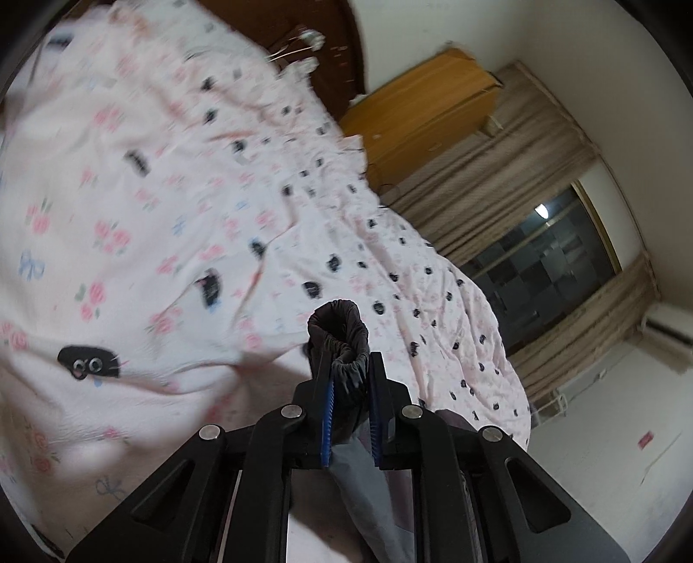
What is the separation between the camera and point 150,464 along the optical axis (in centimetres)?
7.7

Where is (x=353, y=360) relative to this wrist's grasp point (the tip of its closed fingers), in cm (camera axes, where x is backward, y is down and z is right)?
(1.8, -0.6, 0.3)

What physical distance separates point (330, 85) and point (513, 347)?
233.2 centimetres

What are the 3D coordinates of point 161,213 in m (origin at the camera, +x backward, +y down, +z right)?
(-0.154, -0.058, -0.136)

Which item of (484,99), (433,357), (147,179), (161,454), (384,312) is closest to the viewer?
(161,454)

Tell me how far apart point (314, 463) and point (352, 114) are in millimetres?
1779

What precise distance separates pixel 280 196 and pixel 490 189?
1957 millimetres

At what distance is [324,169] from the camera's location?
2.226 feet

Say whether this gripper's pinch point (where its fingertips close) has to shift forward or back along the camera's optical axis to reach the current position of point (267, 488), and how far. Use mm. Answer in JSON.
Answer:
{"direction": "back", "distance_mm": 82}

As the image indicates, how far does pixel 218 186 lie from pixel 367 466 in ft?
0.912

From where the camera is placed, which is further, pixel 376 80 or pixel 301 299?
pixel 376 80

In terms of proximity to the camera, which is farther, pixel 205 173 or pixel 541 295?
pixel 541 295

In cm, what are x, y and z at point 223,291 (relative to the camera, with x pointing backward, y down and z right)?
(-18.8, -0.2, -9.5)

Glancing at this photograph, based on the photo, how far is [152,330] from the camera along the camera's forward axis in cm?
10.9

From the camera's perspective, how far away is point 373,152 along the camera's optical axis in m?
1.411

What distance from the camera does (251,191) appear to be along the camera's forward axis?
0.970 feet

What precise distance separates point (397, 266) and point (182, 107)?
64.3 cm

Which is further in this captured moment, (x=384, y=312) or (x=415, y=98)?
(x=415, y=98)

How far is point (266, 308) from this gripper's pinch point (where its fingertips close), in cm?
12.4

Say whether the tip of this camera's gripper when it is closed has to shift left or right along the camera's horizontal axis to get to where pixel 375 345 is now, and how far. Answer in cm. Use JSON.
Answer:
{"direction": "right", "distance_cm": 4.2}

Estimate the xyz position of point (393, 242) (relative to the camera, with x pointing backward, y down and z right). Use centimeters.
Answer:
(-74.5, -14.7, 13.2)

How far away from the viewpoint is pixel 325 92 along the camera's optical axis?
1.087 metres

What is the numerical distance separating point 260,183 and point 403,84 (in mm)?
1564

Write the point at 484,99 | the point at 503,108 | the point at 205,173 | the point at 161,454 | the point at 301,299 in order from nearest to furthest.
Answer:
the point at 161,454
the point at 205,173
the point at 301,299
the point at 484,99
the point at 503,108

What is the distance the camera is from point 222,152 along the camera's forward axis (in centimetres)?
25.5

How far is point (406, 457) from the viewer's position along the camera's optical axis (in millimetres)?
65

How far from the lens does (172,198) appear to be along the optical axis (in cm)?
17.2
